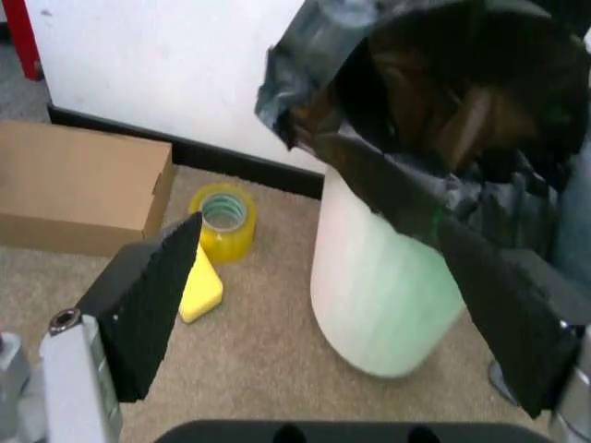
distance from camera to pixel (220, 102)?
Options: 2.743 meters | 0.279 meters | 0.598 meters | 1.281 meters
0.598 meters
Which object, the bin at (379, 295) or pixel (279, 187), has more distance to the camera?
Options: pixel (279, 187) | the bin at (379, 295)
pixel (279, 187)
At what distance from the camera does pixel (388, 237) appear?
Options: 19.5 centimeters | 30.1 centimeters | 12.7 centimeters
30.1 centimeters
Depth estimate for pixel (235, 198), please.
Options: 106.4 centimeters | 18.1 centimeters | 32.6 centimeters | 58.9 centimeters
58.9 centimeters
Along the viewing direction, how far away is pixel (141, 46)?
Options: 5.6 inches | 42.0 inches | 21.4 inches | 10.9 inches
21.4 inches
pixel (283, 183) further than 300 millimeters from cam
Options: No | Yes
Yes
